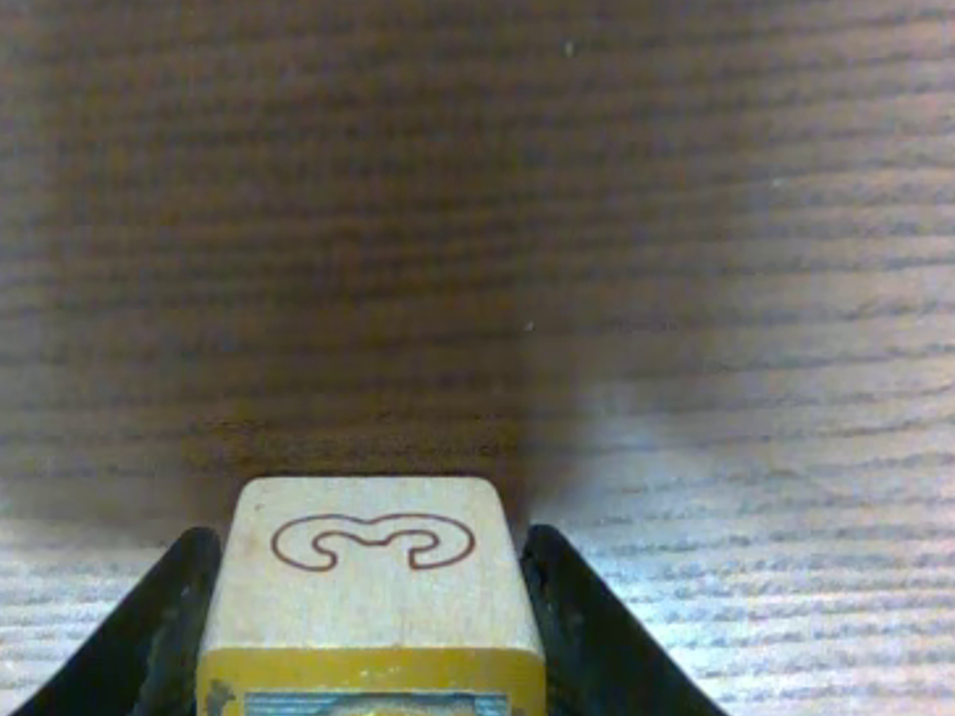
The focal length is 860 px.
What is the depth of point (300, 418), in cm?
9.9
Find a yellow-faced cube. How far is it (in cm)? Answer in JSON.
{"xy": [368, 636], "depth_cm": 7.1}
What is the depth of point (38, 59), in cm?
9.0
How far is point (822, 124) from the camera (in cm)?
9.0
